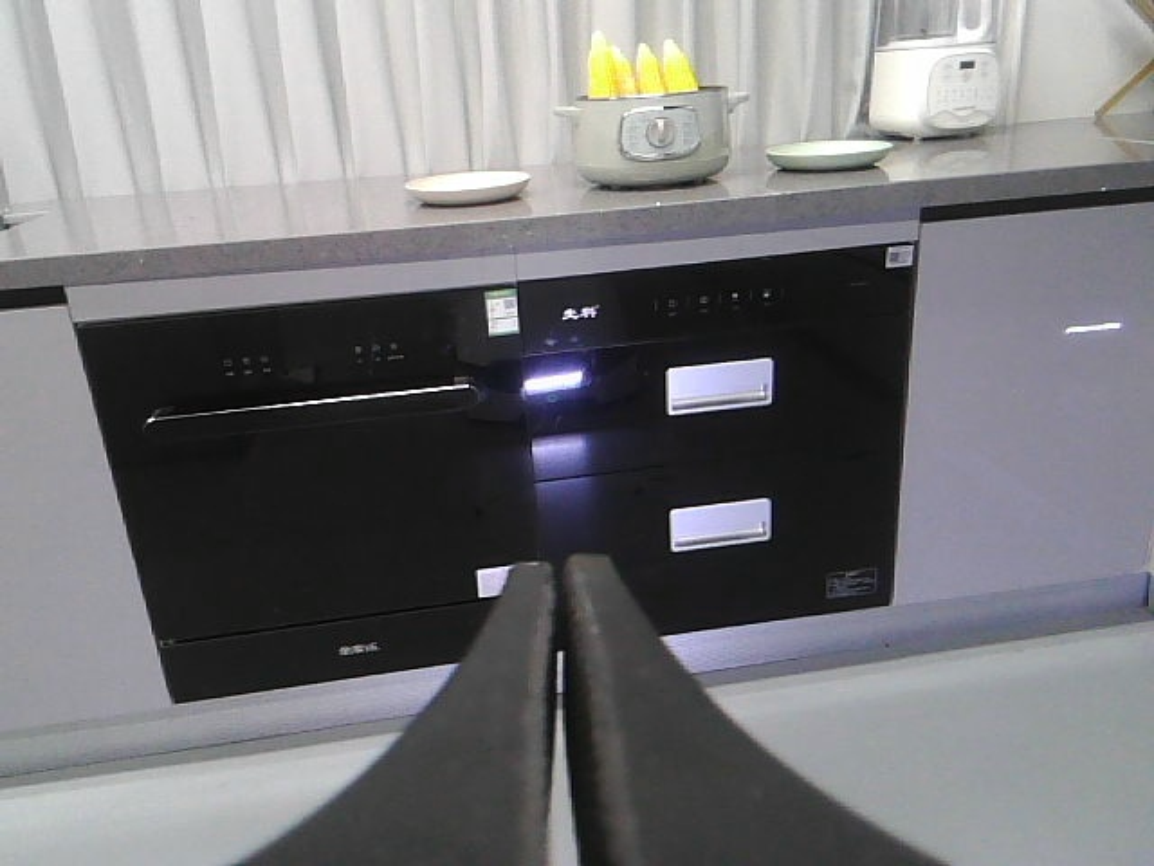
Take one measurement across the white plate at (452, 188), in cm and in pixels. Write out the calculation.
Real size ≈ 17.9 cm
Endpoints: (406, 188), (523, 188)
Apparent size = 523 − 406 = 117 px
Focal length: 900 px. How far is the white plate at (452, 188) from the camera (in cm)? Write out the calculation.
Distance = focal length × real size ÷ apparent size = 900 × 17.9 ÷ 117 = 137.7 cm
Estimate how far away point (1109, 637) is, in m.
1.58
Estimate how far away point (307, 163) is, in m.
1.76
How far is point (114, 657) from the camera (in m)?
1.36
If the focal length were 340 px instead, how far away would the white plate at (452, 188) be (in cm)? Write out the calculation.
Distance = focal length × real size ÷ apparent size = 340 × 17.9 ÷ 117 = 52.0 cm
